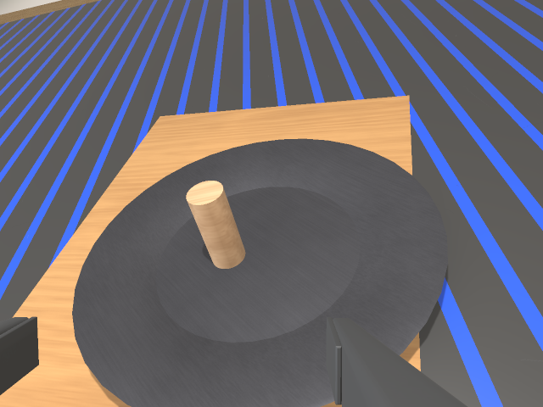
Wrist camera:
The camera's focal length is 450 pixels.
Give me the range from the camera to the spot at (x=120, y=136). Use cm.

49.4 centimeters

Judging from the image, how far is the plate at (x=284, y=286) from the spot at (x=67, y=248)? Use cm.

19.0 centimeters

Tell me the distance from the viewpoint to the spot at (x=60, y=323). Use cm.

30.2 centimeters

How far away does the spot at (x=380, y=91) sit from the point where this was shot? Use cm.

45.3 centimeters

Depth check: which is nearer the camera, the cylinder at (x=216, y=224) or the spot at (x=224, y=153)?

the cylinder at (x=216, y=224)

